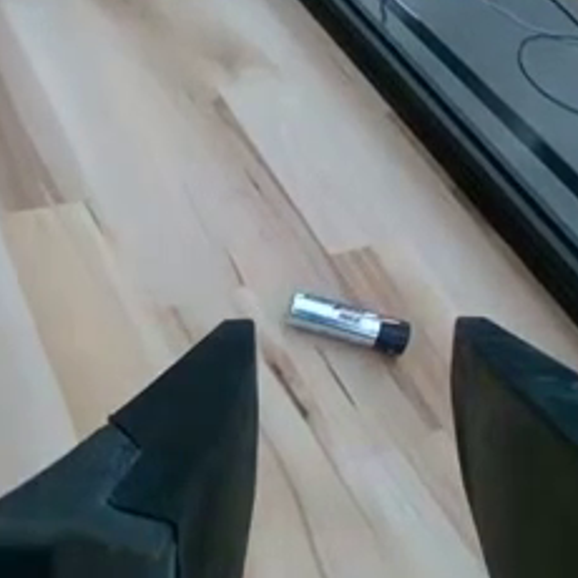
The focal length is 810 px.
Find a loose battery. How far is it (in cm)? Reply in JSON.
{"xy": [350, 325], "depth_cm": 32.7}
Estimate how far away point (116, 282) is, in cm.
31.9
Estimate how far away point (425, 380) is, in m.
0.323
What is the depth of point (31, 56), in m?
0.408
